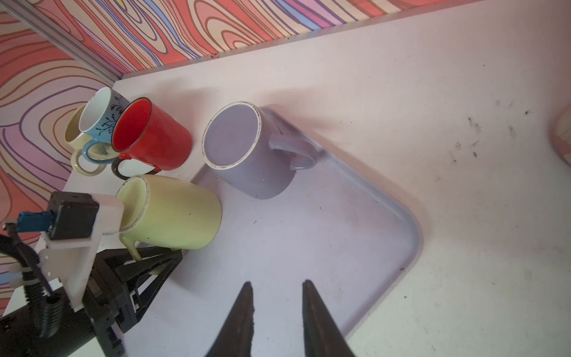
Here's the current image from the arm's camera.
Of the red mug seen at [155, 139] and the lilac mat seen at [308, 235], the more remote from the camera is the red mug.
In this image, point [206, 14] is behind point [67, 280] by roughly 202 mm.
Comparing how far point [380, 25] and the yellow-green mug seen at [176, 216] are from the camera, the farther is point [380, 25].
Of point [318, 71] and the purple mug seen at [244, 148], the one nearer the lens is the purple mug seen at [244, 148].
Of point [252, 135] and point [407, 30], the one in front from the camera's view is point [252, 135].
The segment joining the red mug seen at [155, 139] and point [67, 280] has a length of 184 mm.
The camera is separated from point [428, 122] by 214 mm.
